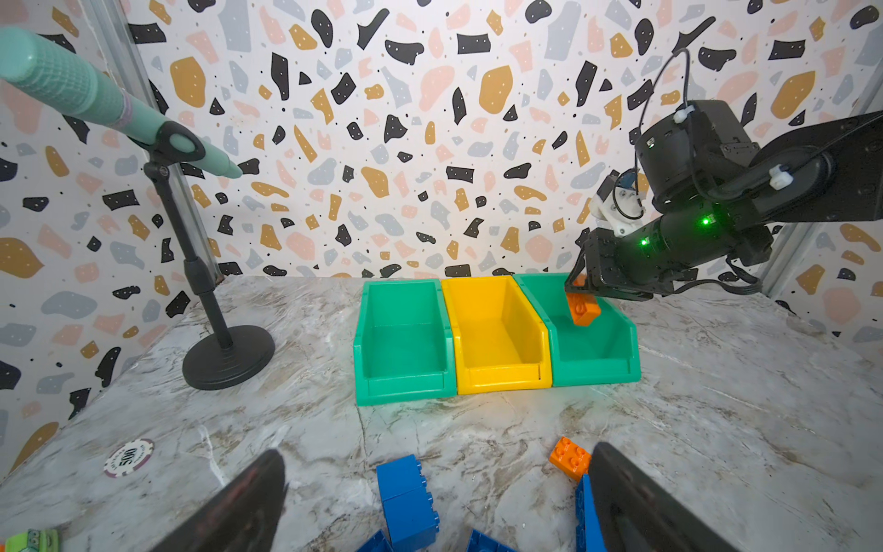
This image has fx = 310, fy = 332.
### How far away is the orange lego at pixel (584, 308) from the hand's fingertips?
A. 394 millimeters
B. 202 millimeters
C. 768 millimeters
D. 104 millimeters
A. 394 millimeters

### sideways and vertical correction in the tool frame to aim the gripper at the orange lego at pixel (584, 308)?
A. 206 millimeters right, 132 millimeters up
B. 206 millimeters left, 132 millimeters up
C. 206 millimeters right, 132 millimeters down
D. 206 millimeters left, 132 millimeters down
C. 206 millimeters right, 132 millimeters down

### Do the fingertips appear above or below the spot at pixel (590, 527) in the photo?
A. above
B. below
A. above

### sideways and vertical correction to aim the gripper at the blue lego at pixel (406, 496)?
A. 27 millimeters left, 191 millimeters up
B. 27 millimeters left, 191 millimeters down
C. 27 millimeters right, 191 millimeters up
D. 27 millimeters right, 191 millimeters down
B. 27 millimeters left, 191 millimeters down

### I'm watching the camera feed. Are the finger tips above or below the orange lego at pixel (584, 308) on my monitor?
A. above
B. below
B. below

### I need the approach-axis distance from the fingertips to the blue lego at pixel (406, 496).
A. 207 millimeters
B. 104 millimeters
B. 104 millimeters

